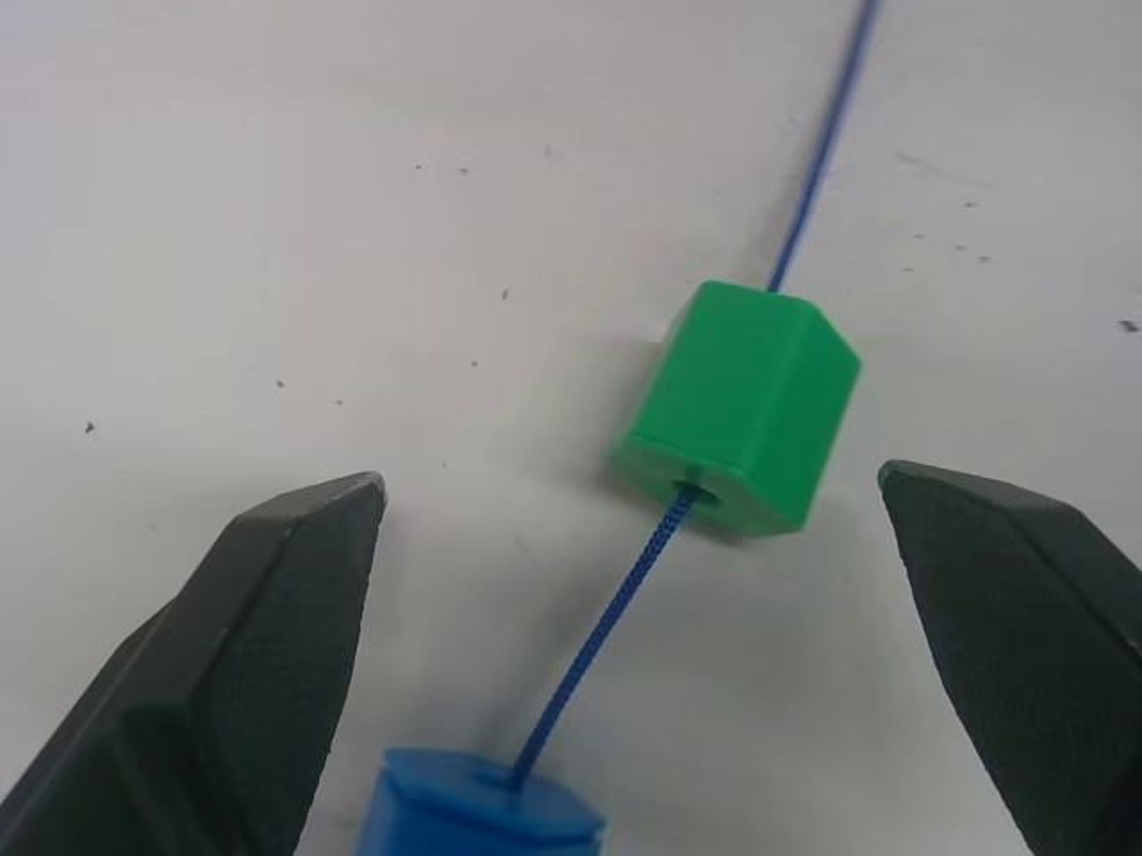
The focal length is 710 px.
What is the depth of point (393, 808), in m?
0.08
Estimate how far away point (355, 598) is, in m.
0.09
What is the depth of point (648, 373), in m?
0.12
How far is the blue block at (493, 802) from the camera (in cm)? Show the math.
Physical size ≈ 2.6 cm
Edge pixels: (372, 802), (584, 802)
Size in the image = 584 - 372 = 212 px
Depth = focal length × physical size / size in the image = 710 × 2.6 / 212 = 8.7 cm
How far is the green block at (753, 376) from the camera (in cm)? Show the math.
Physical size ≈ 3.3 cm
Edge pixels: (697, 513), (787, 296)
Size in the image = √((787 - 697)² + (513 - 296)²) = 235 px
Depth = focal length × physical size / size in the image = 710 × 3.3 / 235 = 10.0 cm
